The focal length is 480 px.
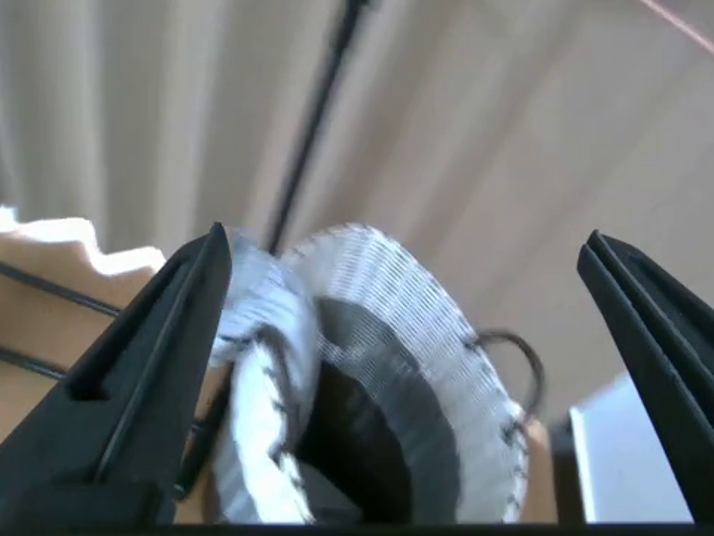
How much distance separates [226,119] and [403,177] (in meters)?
0.31

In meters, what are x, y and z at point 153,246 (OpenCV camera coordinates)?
(-0.423, -0.045, 1.027)

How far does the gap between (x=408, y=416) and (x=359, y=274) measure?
244 millimetres

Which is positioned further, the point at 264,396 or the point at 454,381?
the point at 454,381

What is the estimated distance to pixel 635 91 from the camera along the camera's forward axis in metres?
0.68

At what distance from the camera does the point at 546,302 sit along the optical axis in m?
1.01

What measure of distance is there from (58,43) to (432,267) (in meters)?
0.73

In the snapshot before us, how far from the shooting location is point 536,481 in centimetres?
109.9

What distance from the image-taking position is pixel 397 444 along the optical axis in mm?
832

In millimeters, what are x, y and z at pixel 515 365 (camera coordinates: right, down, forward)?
(370, 227, 1114)

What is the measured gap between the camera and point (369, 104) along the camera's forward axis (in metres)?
0.74

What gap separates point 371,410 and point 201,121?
0.58 metres

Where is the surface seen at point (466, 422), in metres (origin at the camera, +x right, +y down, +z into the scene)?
(0.147, 0.206, 0.642)

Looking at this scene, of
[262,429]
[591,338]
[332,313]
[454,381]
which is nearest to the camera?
[262,429]

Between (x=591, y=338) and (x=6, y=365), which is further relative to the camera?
(x=591, y=338)

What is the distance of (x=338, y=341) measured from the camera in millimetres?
879

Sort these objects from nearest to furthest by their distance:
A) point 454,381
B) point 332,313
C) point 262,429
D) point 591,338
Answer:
point 262,429 < point 454,381 < point 332,313 < point 591,338

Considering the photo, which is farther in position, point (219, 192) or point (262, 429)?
point (219, 192)

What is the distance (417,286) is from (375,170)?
0.23 m

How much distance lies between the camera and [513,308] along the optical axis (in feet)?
3.36

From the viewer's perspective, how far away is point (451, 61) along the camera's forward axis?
0.68 m

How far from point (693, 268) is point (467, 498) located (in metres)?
0.62

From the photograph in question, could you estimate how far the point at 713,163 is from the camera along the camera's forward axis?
74.4 centimetres
